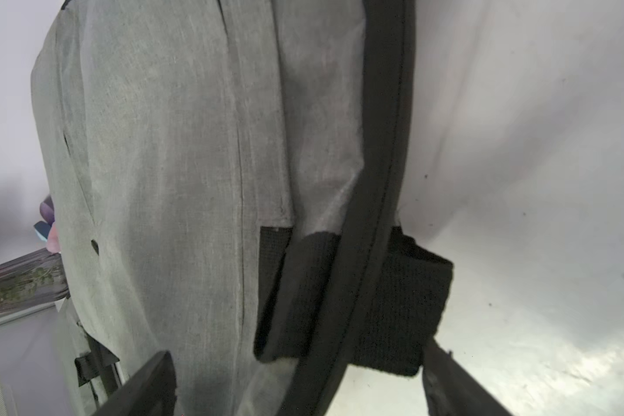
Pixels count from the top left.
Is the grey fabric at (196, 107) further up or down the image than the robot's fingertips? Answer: The grey fabric at (196, 107) is further up in the image.
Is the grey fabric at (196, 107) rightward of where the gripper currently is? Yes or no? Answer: No.
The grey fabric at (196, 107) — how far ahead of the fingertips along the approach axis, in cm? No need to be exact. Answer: That'd be 8 centimetres.
